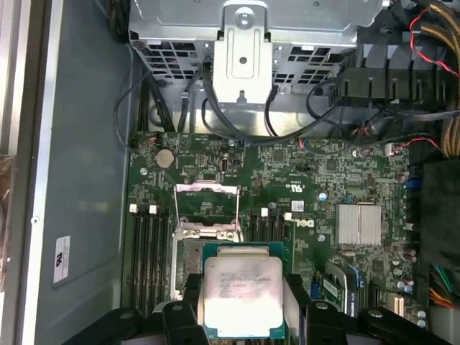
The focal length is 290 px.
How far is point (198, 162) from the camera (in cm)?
31.2
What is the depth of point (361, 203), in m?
0.300
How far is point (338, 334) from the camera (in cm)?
9.2
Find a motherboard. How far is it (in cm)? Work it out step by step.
Pixel: (334, 208)
Endpoints: (125, 222), (406, 234)
Span in pixels = sqrt((406 - 125)**2 + (234 - 222)**2) = 281 px
Physical span ~ 30.2 cm
Distance = focal length * physical span / span in pixels = 290 * 30.2 / 281 = 31.2 cm
